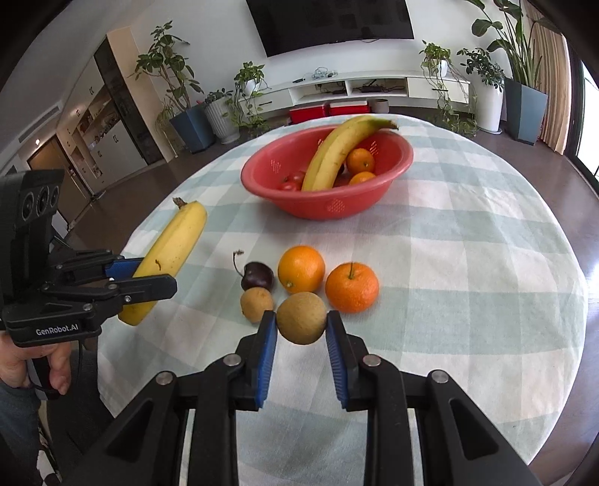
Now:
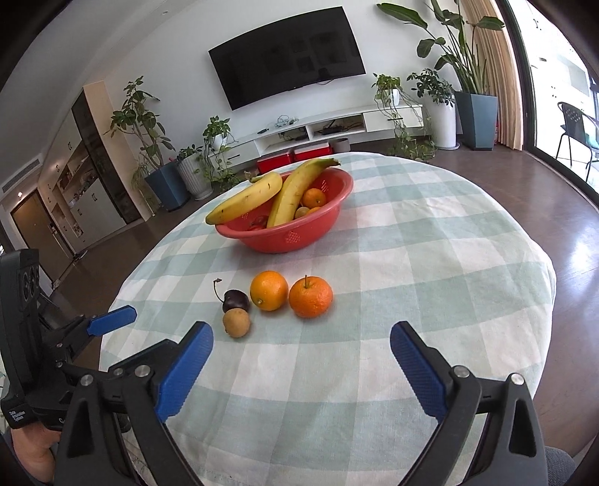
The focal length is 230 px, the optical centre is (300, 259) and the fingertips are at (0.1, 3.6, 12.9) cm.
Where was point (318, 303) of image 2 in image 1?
[363, 300]
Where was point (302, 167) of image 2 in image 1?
[353, 123]
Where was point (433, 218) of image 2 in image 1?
[491, 214]
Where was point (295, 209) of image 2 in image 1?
[338, 169]
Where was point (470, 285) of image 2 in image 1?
[522, 308]
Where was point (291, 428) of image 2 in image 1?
[308, 443]
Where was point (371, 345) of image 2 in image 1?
[413, 360]
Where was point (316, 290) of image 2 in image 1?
[362, 283]
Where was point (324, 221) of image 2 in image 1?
[376, 194]
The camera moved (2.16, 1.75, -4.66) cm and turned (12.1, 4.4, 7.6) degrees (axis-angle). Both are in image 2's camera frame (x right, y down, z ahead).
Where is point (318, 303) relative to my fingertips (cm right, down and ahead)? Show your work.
In image 1: (363, 300)
Lens distortion: small
Corrected for the turn = (363, 300) rotated by (-12.1, -4.4, -7.6) degrees = (356, 343)
Shift in y = 343 - 303 = 40 px
Pixels from centre = 343 - 259 = 84 px
Depth = (focal length * move down - pixels from centre * move ahead) / shift = (230 * 1.75 - 84 * (-4.66)) / 40 = (402.5 - (-391.44)) / 40 = 793.94 / 40 = 19.8 cm
Right of the camera = (x - centre x) * depth / focal length = (318 - 300) * 19.8 / 230 = 1.5 cm
Down from the camera = (y - centre y) * depth / focal length = (303 - 259) * 19.8 / 230 = 3.8 cm
From the fingertips = (right, down, depth) - fingertips = (1.5, 3.8, 19.8) - (0.1, 3.6, 12.9) = (1.4, 0.2, 6.9) cm
Between the fingers? no
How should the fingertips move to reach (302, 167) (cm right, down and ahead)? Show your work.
In image 1: (353, 123)
Lens distortion: too large to triangulate
Estimated depth ≈ 32.6 cm
Right of the camera ≈ 0.3 cm
Down from the camera ≈ -13.8 cm
From the fingertips = (right, down, depth) - fingertips = (0.3, -13.8, 32.6) - (0.1, 3.6, 12.9) = (0.2, -17.4, 19.7) cm
Between the fingers? no
